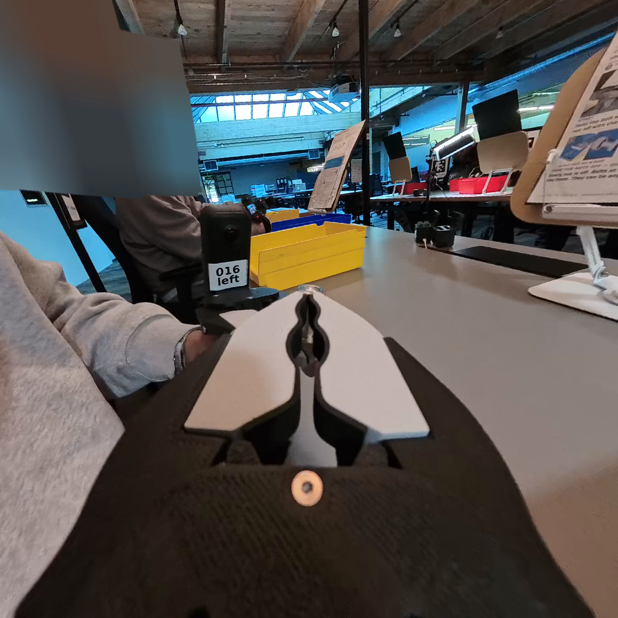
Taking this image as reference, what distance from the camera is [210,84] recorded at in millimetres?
4925

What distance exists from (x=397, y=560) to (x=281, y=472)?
2.4cm

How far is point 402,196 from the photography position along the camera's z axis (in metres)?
2.750

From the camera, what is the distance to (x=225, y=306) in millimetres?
229

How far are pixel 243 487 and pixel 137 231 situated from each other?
1.070m

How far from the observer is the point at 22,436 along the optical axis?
0.681 ft

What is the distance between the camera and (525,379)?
276 mm

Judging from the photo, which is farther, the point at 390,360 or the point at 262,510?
the point at 390,360

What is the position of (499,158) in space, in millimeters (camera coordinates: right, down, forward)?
(1294, -1021, 1759)

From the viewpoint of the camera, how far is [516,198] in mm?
423

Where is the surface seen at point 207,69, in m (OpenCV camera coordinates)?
(-1.839, -4.347, 4.709)

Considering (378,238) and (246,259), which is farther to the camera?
(378,238)

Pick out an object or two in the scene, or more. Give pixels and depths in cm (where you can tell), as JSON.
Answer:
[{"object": "blue bin", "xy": [311, 220]}, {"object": "white stand", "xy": [585, 291], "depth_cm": 42.2}]

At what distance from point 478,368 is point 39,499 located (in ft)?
1.365

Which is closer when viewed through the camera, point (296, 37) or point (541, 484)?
point (541, 484)

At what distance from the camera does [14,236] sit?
275.1 centimetres

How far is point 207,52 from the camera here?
14.936 ft

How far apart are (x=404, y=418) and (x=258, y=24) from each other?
19.987 ft
